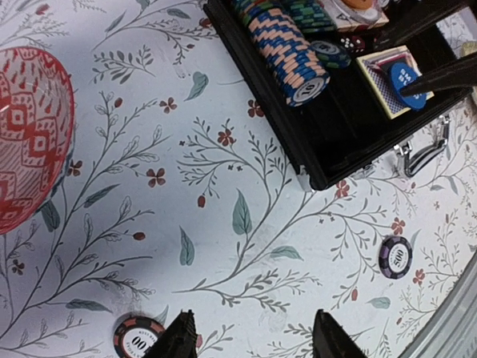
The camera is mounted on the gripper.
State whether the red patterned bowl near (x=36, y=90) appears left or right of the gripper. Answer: left
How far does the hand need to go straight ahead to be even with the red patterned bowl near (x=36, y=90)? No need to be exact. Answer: ~0.09 metres
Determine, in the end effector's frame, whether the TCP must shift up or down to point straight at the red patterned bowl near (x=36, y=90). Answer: up
